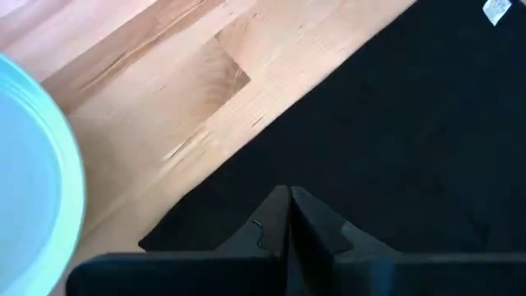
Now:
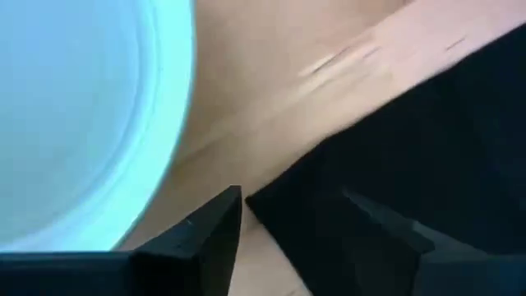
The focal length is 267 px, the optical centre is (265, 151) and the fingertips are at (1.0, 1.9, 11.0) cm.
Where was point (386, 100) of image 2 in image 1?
[220, 163]
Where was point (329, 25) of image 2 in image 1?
[176, 126]
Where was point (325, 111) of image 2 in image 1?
[182, 178]
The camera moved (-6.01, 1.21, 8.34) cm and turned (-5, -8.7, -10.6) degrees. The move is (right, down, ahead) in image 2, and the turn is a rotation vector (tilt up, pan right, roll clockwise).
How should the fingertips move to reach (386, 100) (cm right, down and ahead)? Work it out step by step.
In image 1: (220, 163)
Lens distortion: small
Corrected for the turn = (220, 163) rotated by (5, 8.7, 10.6) degrees = (261, 135)
Shift in x = 261 − 386 = -125 px
Pixels from centre = 261 − 265 = -4 px
Depth = (focal length × move right − pixels from centre × move ahead) / shift = (267 × (-6.01) − (-4) × 8.34) / (-125) = (-1604.67 − (-33.36)) / (-125) = -1571.31 / (-125) = 12.6 cm
Right of the camera = (x − centre x) × depth / focal length = (386 − 265) × 12.6 / 267 = 5.7 cm
Down from the camera = (y − centre y) × depth / focal length = (100 − 151) × 12.6 / 267 = -2.4 cm
From the fingertips = (right, down, depth) − fingertips = (5.7, -2.4, 12.6) − (1.0, 1.9, 11.0) = (4.7, -4.3, 1.6) cm
Between the fingers? no
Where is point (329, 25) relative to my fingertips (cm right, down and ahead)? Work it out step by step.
In image 1: (176, 126)
Lens distortion: small
Corrected for the turn = (176, 126) rotated by (5, 8.7, 10.6) degrees = (226, 92)
Shift in x = 226 − 329 = -103 px
Pixels from centre = 226 − 265 = -39 px
Depth = (focal length × move right − pixels from centre × move ahead) / shift = (267 × (-6.01) − (-39) × 8.34) / (-103) = (-1604.67 − (-325.26)) / (-103) = -1279.41 / (-103) = 12.4 cm
Right of the camera = (x − centre x) × depth / focal length = (329 − 265) × 12.4 / 267 = 3.0 cm
Down from the camera = (y − centre y) × depth / focal length = (25 − 151) × 12.4 / 267 = -5.9 cm
From the fingertips = (right, down, depth) − fingertips = (3.0, -5.9, 12.4) − (1.0, 1.9, 11.0) = (2.0, -7.8, 1.4) cm
Between the fingers? no
